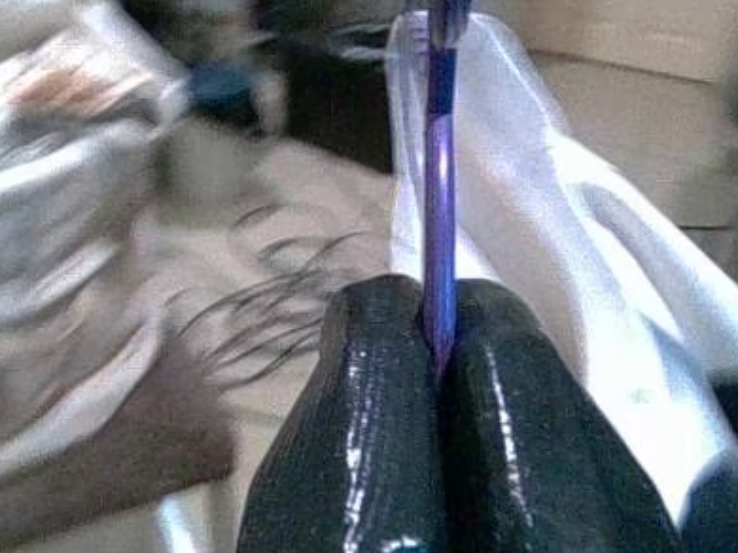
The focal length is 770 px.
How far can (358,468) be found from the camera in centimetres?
6.2

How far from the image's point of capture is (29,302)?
58.0 centimetres

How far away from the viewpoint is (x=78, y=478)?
2.185 ft

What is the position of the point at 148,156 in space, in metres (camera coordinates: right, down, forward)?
(-0.185, -0.100, 0.631)

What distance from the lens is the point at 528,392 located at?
0.226ft

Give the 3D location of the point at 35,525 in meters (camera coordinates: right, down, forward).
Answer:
(-0.281, 0.209, 0.645)

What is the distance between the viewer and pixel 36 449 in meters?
0.654

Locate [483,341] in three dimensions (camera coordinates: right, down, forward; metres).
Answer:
(0.011, 0.006, 0.076)

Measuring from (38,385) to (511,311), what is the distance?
62.1cm

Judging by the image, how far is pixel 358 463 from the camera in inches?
2.45

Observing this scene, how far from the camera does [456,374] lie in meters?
0.075

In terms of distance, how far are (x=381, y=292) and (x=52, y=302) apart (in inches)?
22.40

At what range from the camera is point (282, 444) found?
0.228 ft

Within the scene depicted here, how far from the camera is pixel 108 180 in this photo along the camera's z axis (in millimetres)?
600

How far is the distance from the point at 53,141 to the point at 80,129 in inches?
0.85
